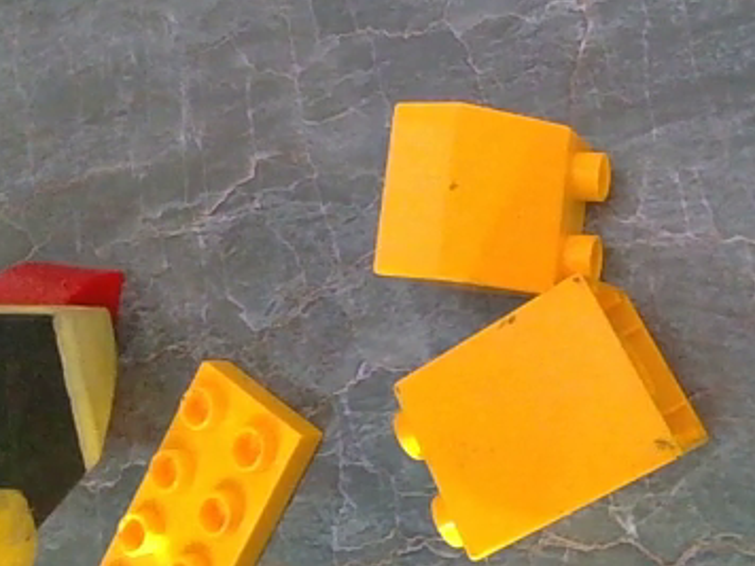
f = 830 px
Operator: Advance the TCP 20 millimetres along its approach direction: would it remain short of the yellow brick seen at (556, 405)? (yes/no)
Robot: yes
Operator: Identify whether the yellow lego seen at (236, 450) is left or right of the gripper in the image.
Robot: Left.
Operator: Ignoring left-right and up-down, how far ahead of the fingers along the approach axis is the yellow lego seen at (236, 450)? (Unit: millimeters)
Robot: 68 millimetres from the fingertips.
Operator: Sideways, where's the yellow brick seen at (556, 405) compared to the fingertips? (Unit: millimeters)
Robot: Approximately 16 millimetres to the right.
